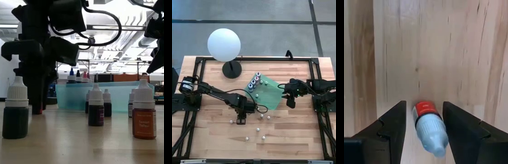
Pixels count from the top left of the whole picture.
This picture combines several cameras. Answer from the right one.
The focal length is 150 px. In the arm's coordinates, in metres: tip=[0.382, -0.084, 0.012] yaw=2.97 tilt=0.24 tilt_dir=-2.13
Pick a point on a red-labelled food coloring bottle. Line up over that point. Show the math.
Red-labelled food coloring bottle: pixel (428, 127)
Going straight down, the gripper lands at: (427, 109)
Offset right in the picture ≈ -0.003 m
Offset up in the picture ≈ -0.004 m
Picture right, in the arm's axes = (cos(yaw), sin(yaw)) = (cos(2.97), sin(2.97)) = (-0.985, 0.171)
Picture up, in the arm's axes = (-sin(yaw), cos(yaw)) = (-0.171, -0.985)
Move = offset right × picture right + offset up × picture up = -0.003 × (-0.985, 0.171) + (-0.004) × (-0.171, -0.985) = (0.004, 0.003) m
New position = tip + move = (0.382, -0.084) + (0.004, 0.003) = (0.386, -0.081) m
Distance to move = √(0.004² + 0.003²) = 0.005 m
Already lined up (within 0.02 m)? 0.005 < 0.02, so yes
